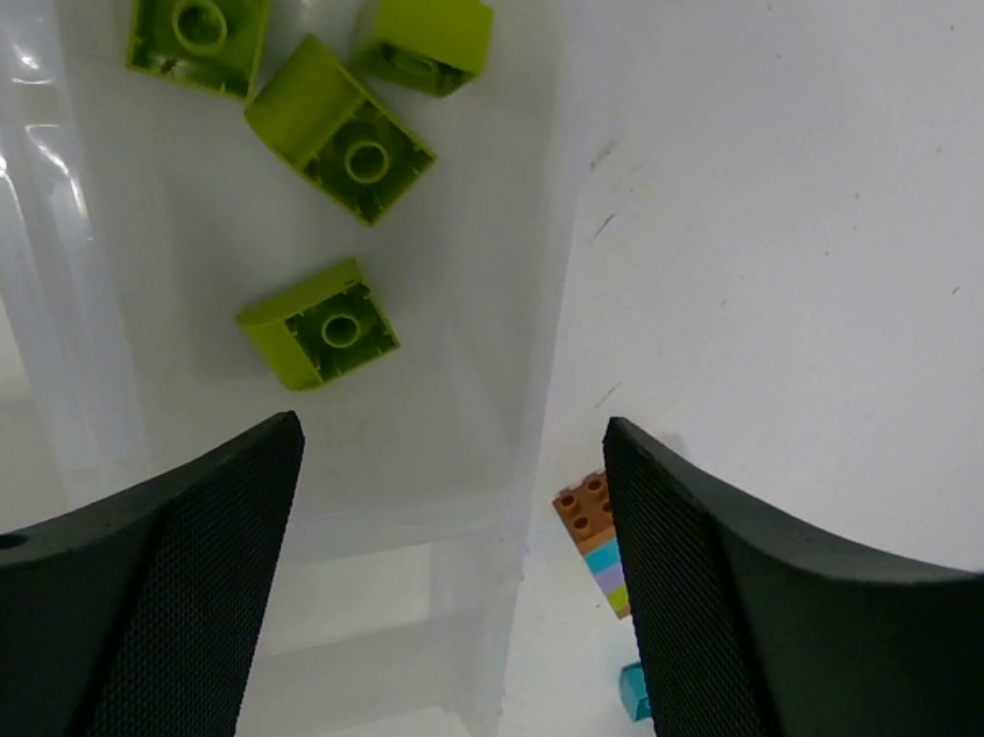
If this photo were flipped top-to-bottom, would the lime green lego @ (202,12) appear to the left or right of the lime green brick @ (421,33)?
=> left
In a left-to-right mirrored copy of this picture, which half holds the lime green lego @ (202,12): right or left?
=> right
